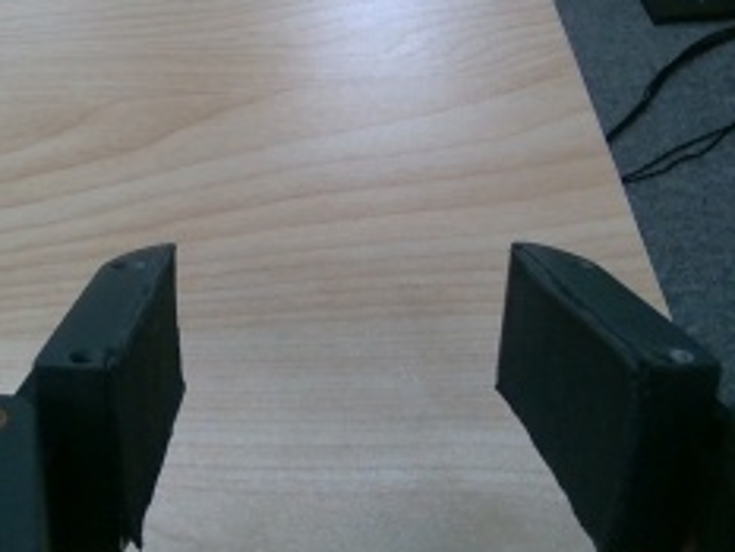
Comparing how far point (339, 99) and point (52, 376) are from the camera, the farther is point (339, 99).
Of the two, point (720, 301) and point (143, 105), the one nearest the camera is point (143, 105).
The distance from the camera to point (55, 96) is 21 centimetres.
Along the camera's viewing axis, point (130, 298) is 8 centimetres out.
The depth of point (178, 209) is 18 centimetres.
